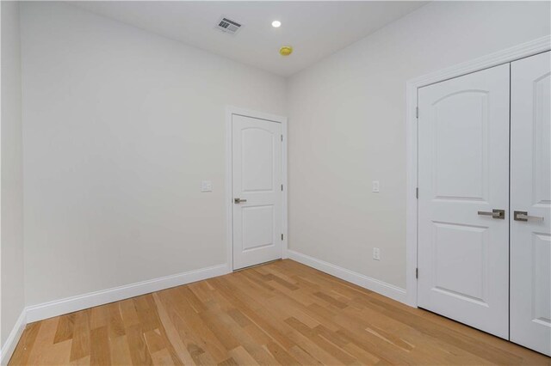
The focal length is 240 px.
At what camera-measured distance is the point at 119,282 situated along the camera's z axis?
2541mm

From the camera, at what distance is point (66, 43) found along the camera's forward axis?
2.29 meters

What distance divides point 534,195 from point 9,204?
384 cm

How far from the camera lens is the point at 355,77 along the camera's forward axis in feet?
9.58

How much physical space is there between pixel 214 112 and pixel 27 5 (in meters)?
1.84

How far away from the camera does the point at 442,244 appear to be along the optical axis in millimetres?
2211

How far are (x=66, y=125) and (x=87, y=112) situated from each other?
0.21m

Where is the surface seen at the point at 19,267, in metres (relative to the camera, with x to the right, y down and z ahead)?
(-2.10, 0.69, 2.00)

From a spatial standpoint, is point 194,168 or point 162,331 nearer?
point 162,331

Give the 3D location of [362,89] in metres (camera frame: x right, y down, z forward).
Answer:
(1.02, -1.09, 2.84)

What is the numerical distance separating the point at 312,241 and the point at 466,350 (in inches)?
77.5

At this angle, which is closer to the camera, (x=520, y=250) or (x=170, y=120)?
(x=520, y=250)

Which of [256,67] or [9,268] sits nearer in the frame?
[9,268]

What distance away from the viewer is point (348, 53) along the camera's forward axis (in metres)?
3.00

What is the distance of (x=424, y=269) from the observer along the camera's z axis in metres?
2.32

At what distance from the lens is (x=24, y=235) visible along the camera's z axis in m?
2.11

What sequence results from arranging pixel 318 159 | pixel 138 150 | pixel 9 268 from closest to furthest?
pixel 9 268 → pixel 138 150 → pixel 318 159

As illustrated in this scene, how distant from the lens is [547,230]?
5.56 feet

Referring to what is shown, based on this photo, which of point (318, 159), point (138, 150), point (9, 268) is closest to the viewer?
point (9, 268)

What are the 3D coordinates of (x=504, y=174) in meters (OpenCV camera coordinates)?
(1.75, -0.06, 1.87)

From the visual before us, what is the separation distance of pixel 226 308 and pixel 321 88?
9.60 feet

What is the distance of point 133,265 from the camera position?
2627mm

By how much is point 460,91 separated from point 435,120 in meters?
0.28
